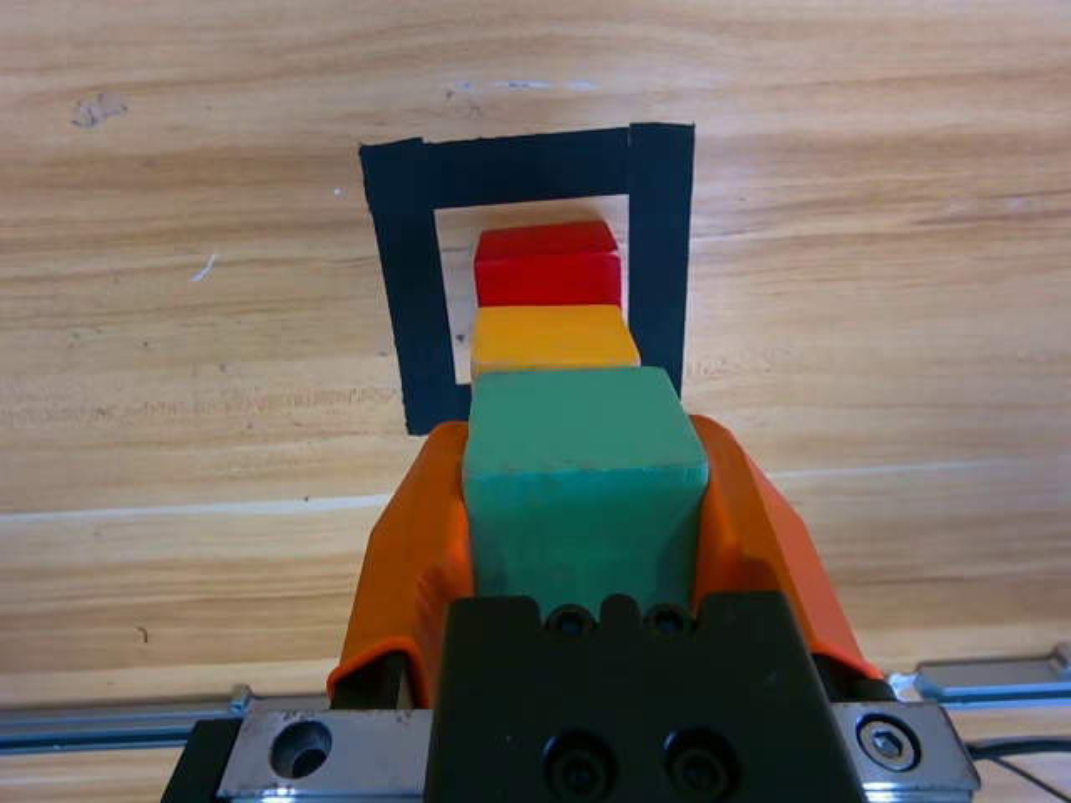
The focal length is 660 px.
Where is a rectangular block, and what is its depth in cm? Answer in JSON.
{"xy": [586, 460], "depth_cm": 11.3}
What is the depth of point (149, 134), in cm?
19.9
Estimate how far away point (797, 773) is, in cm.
6.1
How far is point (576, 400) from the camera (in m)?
0.130
